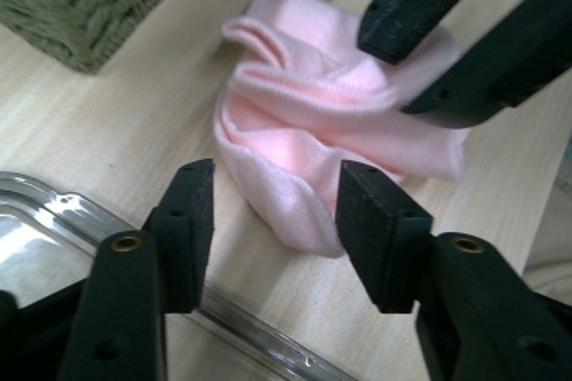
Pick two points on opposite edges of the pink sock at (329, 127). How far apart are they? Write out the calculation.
Physical span ~ 8.5 cm
Opposite edges: (215, 117), (464, 140)
Apparent span = sqrt((464 - 215)**2 + (140 - 117)**2) = 250 px
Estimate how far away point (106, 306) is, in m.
0.052
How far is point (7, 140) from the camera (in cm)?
12.8
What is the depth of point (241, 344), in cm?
12.1
